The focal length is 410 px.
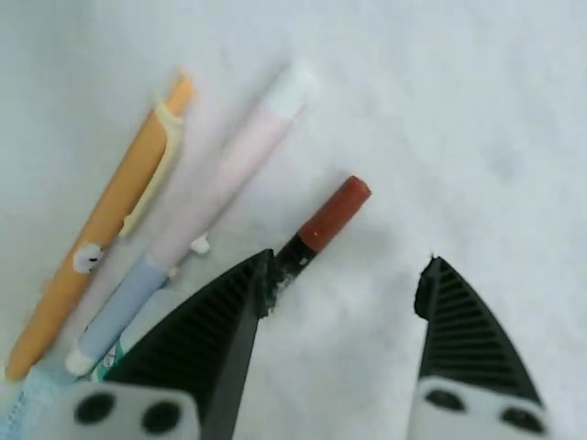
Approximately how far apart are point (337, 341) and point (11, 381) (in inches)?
5.87

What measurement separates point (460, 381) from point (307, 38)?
11.8 centimetres

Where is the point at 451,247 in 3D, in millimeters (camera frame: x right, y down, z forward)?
(54, 10, 150)

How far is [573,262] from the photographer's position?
0.475 ft

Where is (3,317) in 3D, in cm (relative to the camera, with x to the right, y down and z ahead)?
(-13.3, 4.3, 18.3)

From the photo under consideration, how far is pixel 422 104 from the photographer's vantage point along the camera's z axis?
143mm

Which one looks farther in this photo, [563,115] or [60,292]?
[60,292]

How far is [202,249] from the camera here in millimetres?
163

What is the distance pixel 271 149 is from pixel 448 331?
8.9 cm

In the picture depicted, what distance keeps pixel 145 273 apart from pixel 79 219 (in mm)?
36

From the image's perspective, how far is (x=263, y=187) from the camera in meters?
0.157

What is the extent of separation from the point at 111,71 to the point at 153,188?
0.152ft

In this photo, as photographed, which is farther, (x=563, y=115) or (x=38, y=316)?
(x=38, y=316)

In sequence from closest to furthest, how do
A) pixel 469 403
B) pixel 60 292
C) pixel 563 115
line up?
pixel 469 403, pixel 563 115, pixel 60 292

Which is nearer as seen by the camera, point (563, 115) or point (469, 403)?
point (469, 403)

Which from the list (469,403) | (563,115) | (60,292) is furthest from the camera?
(60,292)

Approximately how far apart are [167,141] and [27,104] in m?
0.061

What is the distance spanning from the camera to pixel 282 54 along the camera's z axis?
147mm

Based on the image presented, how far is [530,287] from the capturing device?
0.487 feet

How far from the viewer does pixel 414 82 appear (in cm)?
14.2

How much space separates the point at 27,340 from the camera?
0.175 meters

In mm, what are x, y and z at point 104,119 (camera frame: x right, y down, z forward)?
(-76, -39, 160)

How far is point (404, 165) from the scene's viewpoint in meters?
0.148
